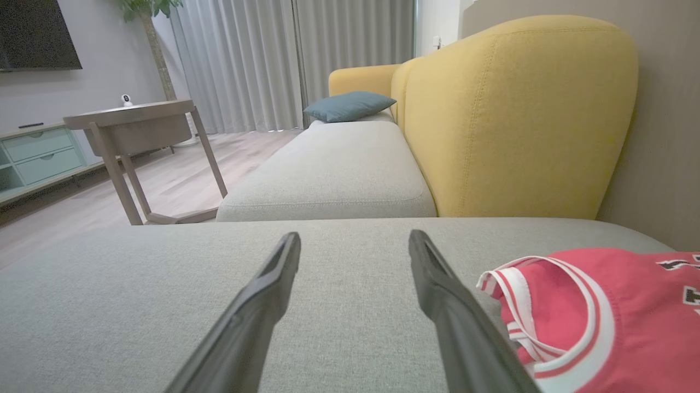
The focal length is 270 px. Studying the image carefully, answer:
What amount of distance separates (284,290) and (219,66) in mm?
4314

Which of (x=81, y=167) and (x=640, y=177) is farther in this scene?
(x=81, y=167)

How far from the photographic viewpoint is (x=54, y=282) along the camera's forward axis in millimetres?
357

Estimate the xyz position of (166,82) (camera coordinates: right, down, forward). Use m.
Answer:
(-2.074, -1.526, 2.959)

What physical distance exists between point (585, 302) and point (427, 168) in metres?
0.64

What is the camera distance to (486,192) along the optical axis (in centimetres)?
53.3

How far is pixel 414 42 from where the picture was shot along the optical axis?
121.28 inches

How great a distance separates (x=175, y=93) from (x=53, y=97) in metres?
1.41

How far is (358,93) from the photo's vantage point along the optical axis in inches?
72.46

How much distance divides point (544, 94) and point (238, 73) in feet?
12.94

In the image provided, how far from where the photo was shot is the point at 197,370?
55 mm

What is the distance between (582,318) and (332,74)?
2990 millimetres

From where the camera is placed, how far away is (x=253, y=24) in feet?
10.62

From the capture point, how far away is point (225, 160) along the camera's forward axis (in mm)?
2455

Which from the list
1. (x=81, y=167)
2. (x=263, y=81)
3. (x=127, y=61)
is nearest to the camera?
(x=81, y=167)

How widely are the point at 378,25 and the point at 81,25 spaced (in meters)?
2.91

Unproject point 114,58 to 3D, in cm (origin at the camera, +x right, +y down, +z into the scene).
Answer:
(-231.1, -155.8, 250.5)

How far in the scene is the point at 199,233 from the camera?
46.5 cm

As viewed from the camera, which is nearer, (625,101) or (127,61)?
(625,101)

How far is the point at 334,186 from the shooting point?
0.67 metres

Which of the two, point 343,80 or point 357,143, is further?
point 343,80

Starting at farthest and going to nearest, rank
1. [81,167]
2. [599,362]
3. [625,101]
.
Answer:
[81,167], [625,101], [599,362]

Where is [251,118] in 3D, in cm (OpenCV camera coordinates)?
(-139.0, -140.6, 376.4)
